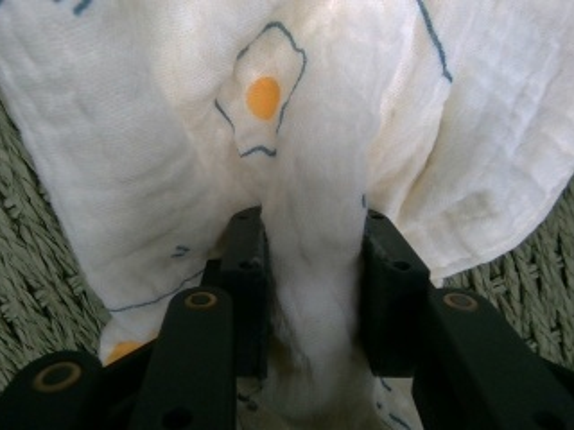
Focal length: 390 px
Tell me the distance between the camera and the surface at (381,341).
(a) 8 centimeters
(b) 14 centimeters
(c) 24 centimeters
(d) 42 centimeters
(a)
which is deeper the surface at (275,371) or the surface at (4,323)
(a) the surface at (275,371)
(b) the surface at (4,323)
(b)
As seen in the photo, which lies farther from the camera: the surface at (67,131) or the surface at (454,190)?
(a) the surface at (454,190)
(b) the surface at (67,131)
(a)
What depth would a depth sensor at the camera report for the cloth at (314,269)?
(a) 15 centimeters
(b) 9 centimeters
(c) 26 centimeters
(b)
